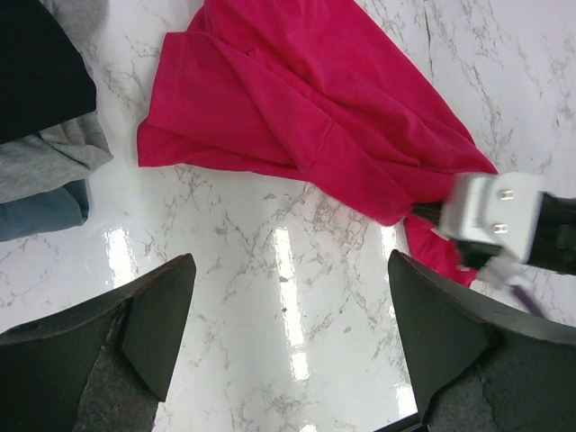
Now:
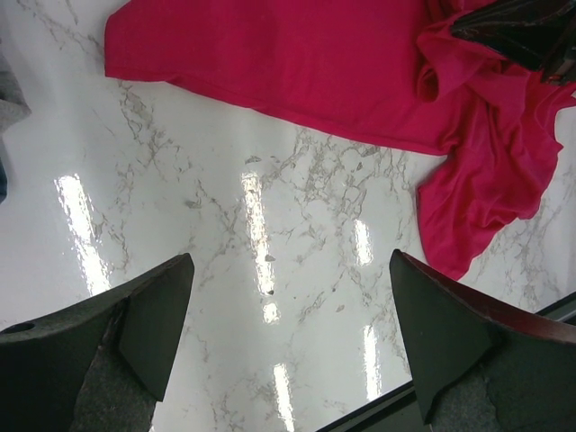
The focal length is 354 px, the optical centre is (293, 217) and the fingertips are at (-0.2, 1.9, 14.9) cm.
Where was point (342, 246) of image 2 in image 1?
[347, 272]
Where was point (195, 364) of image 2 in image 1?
[217, 370]
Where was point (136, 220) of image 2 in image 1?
[176, 241]
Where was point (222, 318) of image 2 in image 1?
[242, 329]
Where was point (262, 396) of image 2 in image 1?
[275, 408]
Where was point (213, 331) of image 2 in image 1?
[234, 341]
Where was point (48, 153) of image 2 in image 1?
[117, 190]
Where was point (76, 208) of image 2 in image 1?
[133, 231]
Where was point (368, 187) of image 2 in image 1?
[368, 222]
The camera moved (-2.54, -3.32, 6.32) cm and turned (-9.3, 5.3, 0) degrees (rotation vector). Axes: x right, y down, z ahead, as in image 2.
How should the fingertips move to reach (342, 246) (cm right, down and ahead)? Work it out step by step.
Match in image 1: (347, 272)
Lens distortion: small
Corrected for the turn = (347, 272) rotated by (9.3, -5.3, 0) degrees = (313, 214)
Shift in y = 214 − 246 = -32 px
Pixels from centre = 214 − 217 = -3 px
Depth = (focal length × move down − pixels from centre × move ahead) / shift = (354 × (-3.32) − (-3) × 6.32) / (-32) = (-1175.28 − (-18.96)) / (-32) = -1156.32 / (-32) = 36.1 cm
Right of the camera = (x − centre x) × depth / focal length = (342 − 293) × 36.1 / 354 = 5.0 cm
Down from the camera = (y − centre y) × depth / focal length = (246 − 217) × 36.1 / 354 = 3.0 cm
From the fingertips = (right, down, depth) − fingertips = (5.0, 3.0, 36.1) − (-0.2, 1.9, 14.9) = (5.2, 1.1, 21.2) cm
Between the fingers? no
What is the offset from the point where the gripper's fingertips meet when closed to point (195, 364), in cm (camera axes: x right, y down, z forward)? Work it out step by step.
Match in image 1: (217, 370)
Lens distortion: small
Corrected for the turn = (217, 370) rotated by (9.3, -5.3, 0) degrees = (187, 308)
Shift in y = 308 − 364 = -56 px
Pixels from centre = 308 − 217 = 91 px
Depth = (focal length × move down − pixels from centre × move ahead) / shift = (354 × (-3.32) − 91 × 6.32) / (-56) = (-1175.28 − 575.12) / (-56) = -1750.4 / (-56) = 31.3 cm
Right of the camera = (x − centre x) × depth / focal length = (195 − 293) × 31.3 / 354 = -8.7 cm
Down from the camera = (y − centre y) × depth / focal length = (364 − 217) × 31.3 / 354 = 13.0 cm
From the fingertips = (right, down, depth) − fingertips = (-8.7, 13.0, 31.3) − (-0.2, 1.9, 14.9) = (-8.5, 11.1, 16.4) cm
Between the fingers? no
